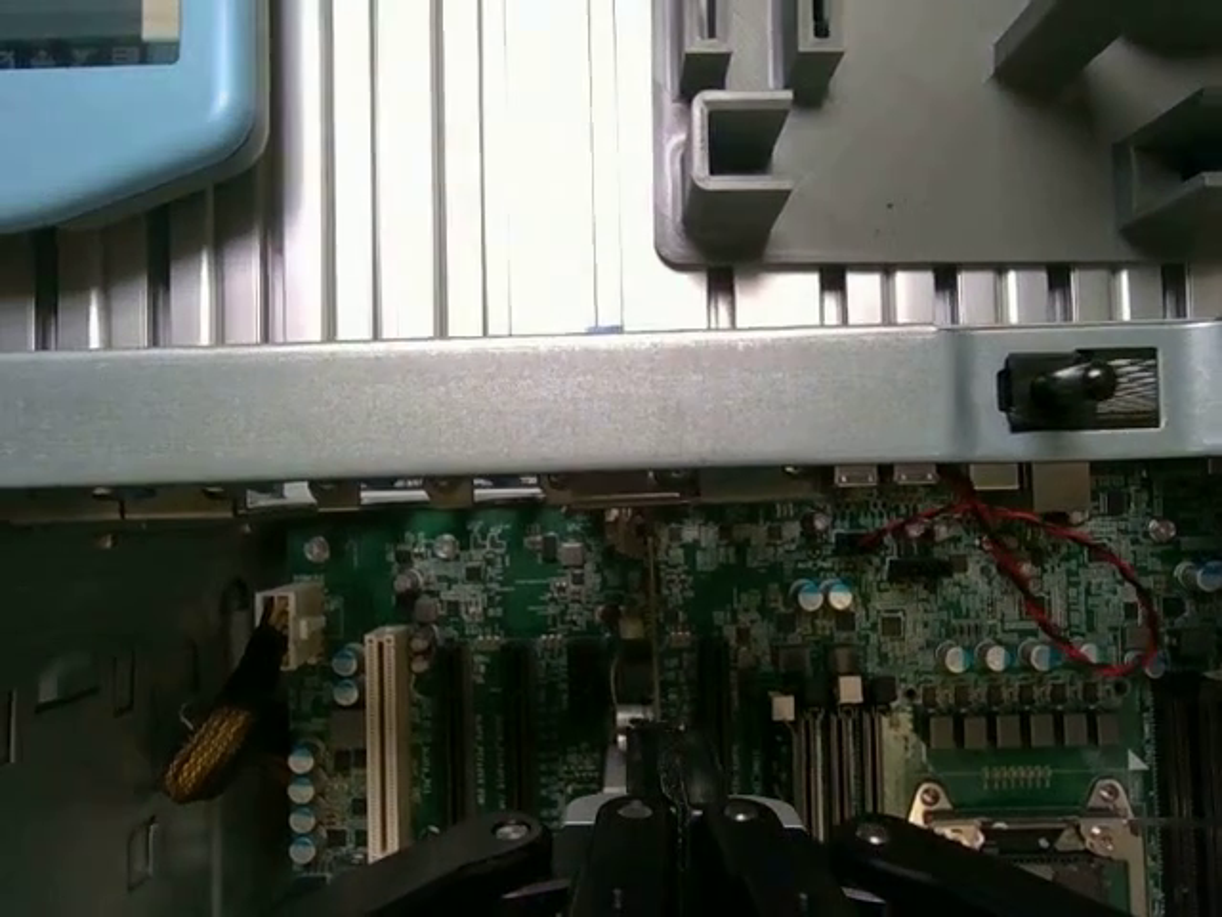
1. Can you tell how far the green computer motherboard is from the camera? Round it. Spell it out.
Twenty-two centimetres.
